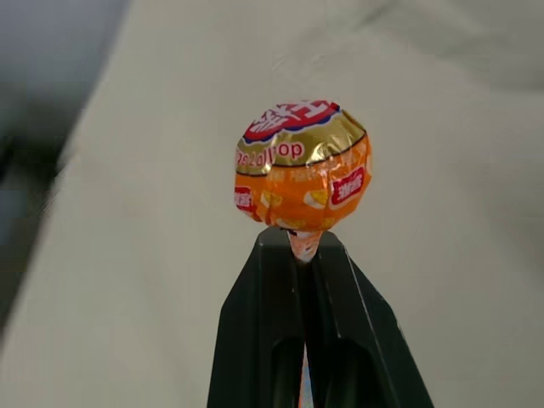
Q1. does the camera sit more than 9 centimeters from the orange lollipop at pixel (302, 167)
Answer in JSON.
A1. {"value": false}

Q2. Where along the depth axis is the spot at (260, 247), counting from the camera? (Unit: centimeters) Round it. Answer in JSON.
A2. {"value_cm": 8}

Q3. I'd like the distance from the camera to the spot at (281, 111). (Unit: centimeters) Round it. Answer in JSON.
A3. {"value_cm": 8}

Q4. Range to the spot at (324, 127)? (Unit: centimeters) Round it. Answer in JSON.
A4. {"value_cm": 7}

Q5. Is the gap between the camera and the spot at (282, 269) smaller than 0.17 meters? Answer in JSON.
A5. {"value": true}

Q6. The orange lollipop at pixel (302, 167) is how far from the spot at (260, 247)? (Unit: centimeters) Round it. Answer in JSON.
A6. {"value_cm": 2}

